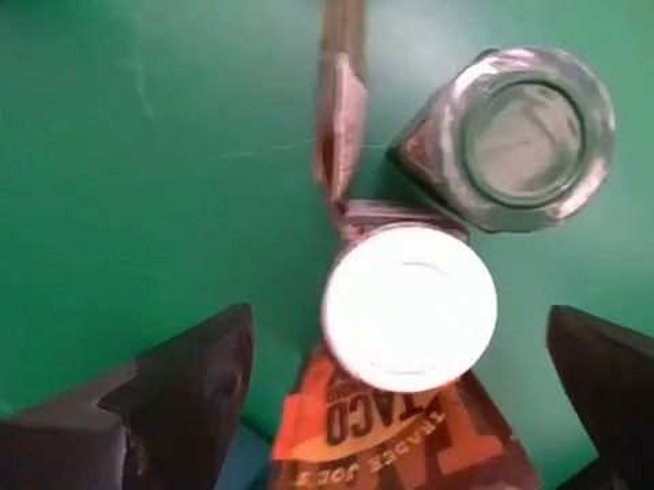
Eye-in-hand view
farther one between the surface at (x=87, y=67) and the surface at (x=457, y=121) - the surface at (x=87, y=67)
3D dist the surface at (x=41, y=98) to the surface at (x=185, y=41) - 7 cm
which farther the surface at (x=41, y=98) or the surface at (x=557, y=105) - the surface at (x=41, y=98)
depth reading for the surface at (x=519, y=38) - 20 cm
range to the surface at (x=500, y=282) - 23 cm
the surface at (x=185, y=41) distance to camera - 21 cm
